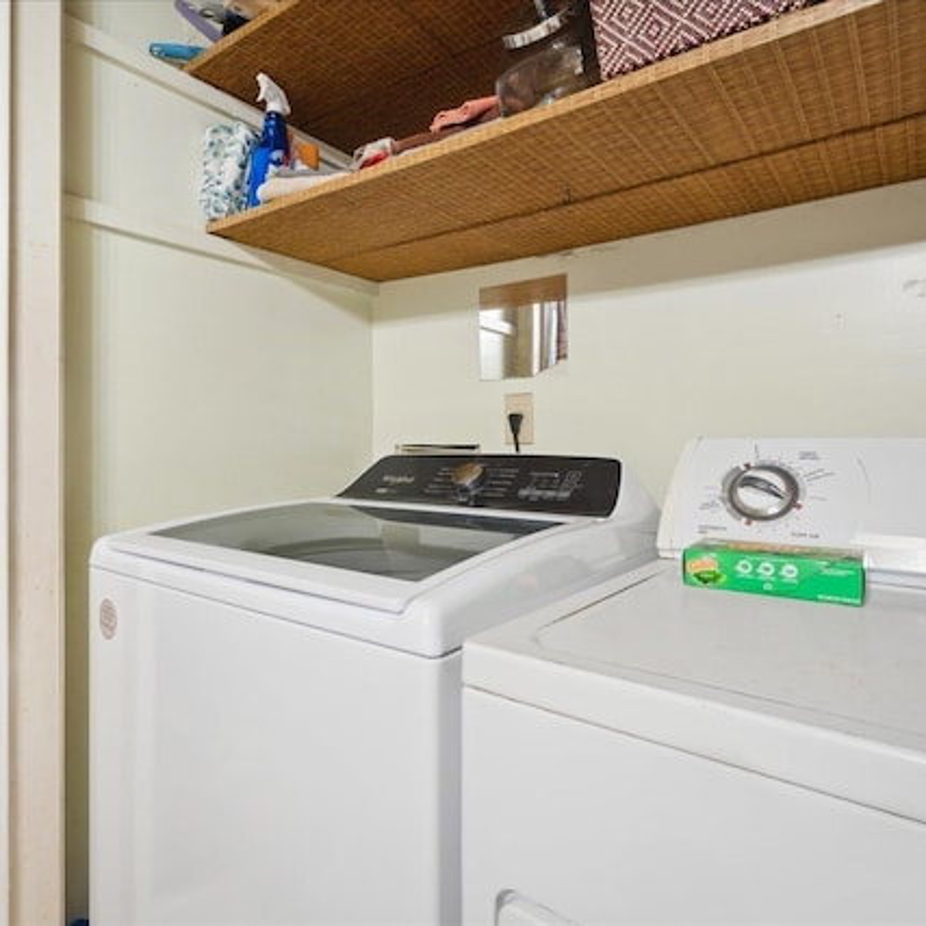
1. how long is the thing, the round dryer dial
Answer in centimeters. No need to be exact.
11
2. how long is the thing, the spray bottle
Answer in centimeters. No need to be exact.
23
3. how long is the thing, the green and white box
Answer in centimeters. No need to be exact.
21
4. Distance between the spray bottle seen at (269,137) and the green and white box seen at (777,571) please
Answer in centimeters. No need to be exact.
111
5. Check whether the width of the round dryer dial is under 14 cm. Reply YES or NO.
YES
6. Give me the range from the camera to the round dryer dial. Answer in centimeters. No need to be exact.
100
